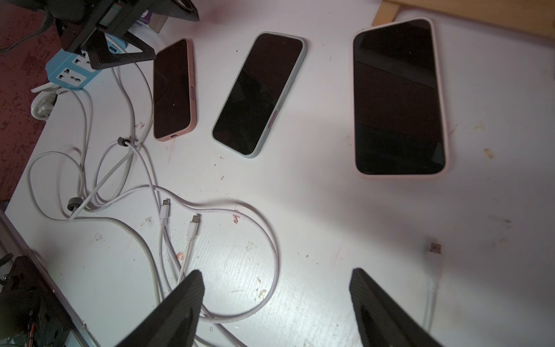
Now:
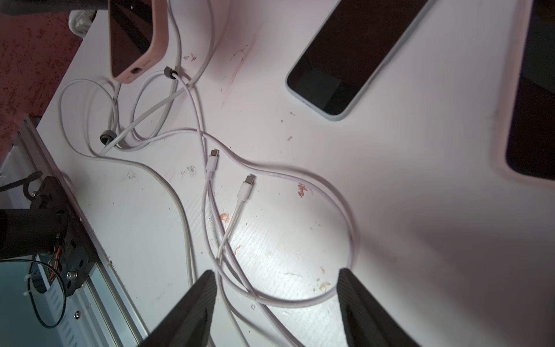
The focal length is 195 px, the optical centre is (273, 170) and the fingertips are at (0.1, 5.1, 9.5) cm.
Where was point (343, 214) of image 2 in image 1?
[265, 231]
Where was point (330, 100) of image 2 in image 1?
[244, 142]
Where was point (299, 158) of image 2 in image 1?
[231, 193]
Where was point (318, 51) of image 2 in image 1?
[231, 108]
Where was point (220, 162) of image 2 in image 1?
[172, 208]
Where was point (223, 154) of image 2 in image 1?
[173, 202]
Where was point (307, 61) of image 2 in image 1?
[224, 116]
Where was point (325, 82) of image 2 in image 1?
[238, 130]
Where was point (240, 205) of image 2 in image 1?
[190, 242]
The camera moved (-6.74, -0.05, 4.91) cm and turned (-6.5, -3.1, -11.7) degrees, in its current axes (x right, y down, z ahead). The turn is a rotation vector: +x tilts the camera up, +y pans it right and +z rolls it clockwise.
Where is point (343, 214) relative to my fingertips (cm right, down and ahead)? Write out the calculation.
Match in image 1: (265, 231)
Lens distortion: small
Corrected for the turn = (265, 231) rotated by (6.5, 3.1, 11.7) degrees = (266, 206)
Parallax in x = 266 - 343 = -77 px
Pixels from centre = 266 - 273 = -7 px
Depth = (focal length × move right - pixels from centre × move ahead) / parallax = (195 × (-6.74) - (-7) × 4.91) / (-77) = (-1314.3 - (-34.37)) / (-77) = -1279.93 / (-77) = 16.6 cm
Right of the camera ≈ 5.9 cm
Down from the camera ≈ 3.4 cm
Offset = (right, down, depth) - fingertips = (5.9, 3.4, 16.6) - (0.1, 5.1, 9.5) = (5.8, -1.7, 7.1) cm
Between the fingers? no
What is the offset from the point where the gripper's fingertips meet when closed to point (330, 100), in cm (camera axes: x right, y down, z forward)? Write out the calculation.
Match in image 1: (244, 142)
Lens distortion: small
Corrected for the turn = (244, 142) rotated by (6.5, 3.1, 11.7) degrees = (263, 115)
Parallax in x = 263 - 330 = -67 px
Pixels from centre = 263 - 273 = -10 px
Depth = (focal length × move right - pixels from centre × move ahead) / parallax = (195 × (-6.74) - (-10) × 4.91) / (-67) = (-1314.3 - (-49.1)) / (-67) = -1265.2 / (-67) = 18.9 cm
Right of the camera ≈ 5.5 cm
Down from the camera ≈ -6.3 cm
Offset = (right, down, depth) - fingertips = (5.5, -6.3, 18.9) - (0.1, 5.1, 9.5) = (5.4, -11.4, 9.4) cm
Between the fingers? no
